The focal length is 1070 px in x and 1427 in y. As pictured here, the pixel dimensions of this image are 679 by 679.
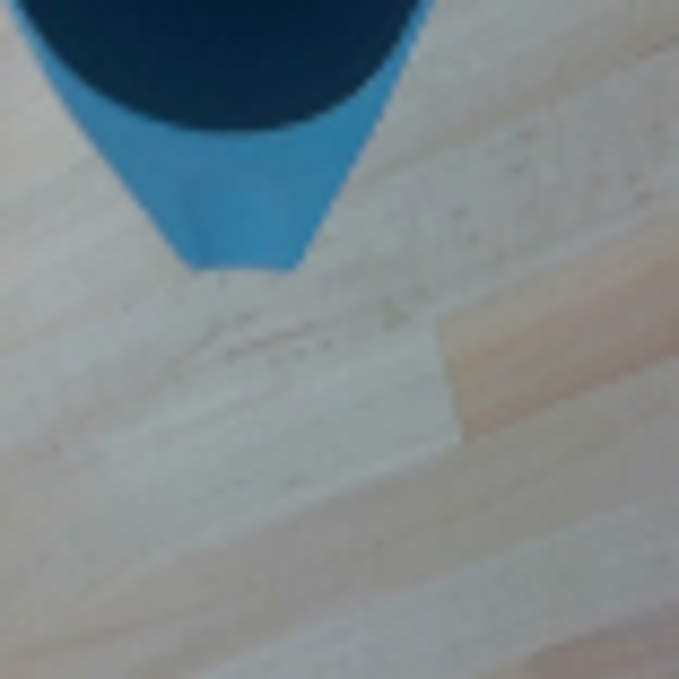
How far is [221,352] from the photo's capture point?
0.315 metres

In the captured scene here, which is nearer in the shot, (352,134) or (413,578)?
(352,134)

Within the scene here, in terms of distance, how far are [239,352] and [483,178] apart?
80mm

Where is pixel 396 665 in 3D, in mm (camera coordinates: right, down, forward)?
(19, 82, 357)

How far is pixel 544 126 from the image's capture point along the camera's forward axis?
0.939 feet

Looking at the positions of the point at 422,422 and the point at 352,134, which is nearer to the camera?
the point at 352,134

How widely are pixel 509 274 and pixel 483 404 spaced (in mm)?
33

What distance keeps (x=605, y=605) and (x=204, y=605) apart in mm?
130

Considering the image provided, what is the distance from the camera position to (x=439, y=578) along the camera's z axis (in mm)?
343

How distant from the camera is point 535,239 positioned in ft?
0.981

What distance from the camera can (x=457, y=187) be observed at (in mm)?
293

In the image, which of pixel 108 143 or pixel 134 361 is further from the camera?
pixel 134 361

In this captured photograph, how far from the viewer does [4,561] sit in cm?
34.5

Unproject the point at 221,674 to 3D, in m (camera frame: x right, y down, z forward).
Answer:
(-0.040, 0.085, 0.360)

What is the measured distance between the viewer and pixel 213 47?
208mm

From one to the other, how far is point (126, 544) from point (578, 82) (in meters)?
0.173

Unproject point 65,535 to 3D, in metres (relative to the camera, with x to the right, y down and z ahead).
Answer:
(-0.086, 0.046, 0.340)

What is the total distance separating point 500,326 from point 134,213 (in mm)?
106

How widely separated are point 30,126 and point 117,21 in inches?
4.10

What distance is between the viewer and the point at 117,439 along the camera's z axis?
327 mm

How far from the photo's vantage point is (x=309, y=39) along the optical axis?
0.660 ft
